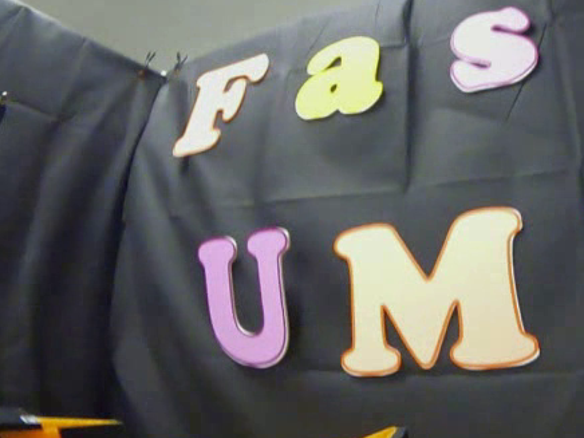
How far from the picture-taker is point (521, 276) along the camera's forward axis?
601mm

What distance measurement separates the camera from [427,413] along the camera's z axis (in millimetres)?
635

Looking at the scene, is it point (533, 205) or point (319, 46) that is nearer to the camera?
point (533, 205)

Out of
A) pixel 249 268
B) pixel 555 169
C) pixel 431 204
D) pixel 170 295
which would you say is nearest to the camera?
pixel 555 169

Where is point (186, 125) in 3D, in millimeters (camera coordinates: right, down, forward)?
(-342, -303, 1252)

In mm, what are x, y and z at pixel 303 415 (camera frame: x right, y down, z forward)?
(-15, 422, 770)

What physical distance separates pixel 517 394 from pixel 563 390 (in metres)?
0.07

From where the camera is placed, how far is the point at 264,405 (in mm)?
824

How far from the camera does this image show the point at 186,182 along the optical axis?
113.5cm

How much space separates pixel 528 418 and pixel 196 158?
1028mm

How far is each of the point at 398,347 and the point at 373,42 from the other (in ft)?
2.57

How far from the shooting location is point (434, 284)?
67.9cm

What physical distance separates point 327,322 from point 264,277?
16.8 centimetres

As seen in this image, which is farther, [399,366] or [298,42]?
[298,42]

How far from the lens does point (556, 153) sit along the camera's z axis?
62.4 cm

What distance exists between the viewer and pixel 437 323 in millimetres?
659

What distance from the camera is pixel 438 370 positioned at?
0.64m

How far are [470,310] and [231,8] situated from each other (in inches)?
99.54

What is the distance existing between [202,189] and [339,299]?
0.51 meters

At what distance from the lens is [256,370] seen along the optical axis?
2.785 ft

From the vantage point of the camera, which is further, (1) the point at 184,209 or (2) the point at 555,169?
(1) the point at 184,209

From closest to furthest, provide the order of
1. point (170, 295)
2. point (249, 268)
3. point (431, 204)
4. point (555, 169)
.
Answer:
point (555, 169)
point (431, 204)
point (249, 268)
point (170, 295)

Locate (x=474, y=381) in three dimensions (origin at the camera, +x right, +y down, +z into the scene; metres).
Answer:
(0.275, 0.303, 0.602)
